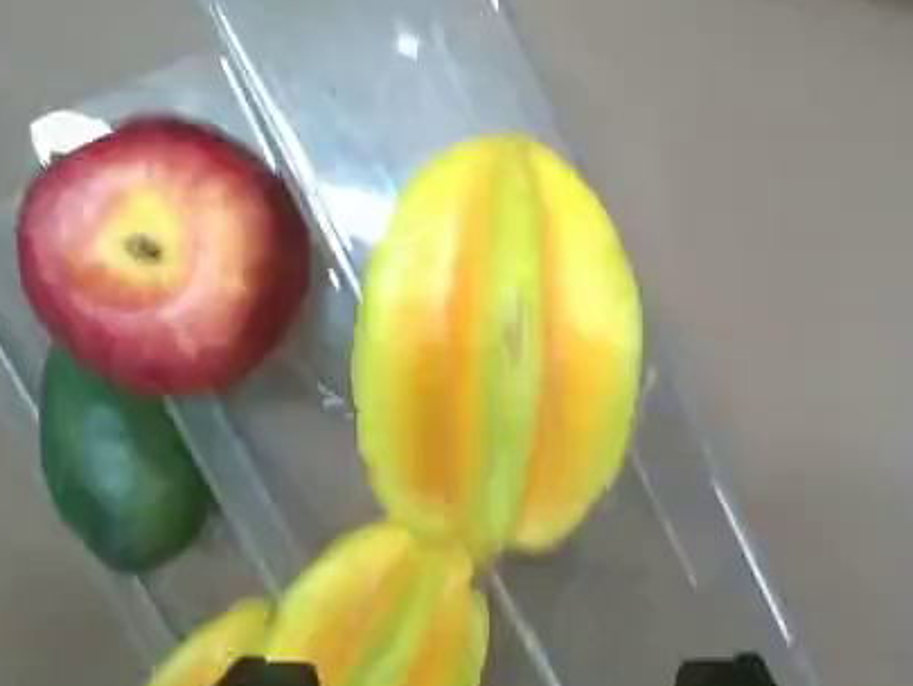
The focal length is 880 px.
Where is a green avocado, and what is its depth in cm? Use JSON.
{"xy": [120, 459], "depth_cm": 31.2}
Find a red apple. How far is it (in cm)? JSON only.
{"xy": [161, 253], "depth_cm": 23.4}
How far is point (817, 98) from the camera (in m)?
0.41
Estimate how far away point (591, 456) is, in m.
0.22
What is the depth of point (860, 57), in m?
0.41
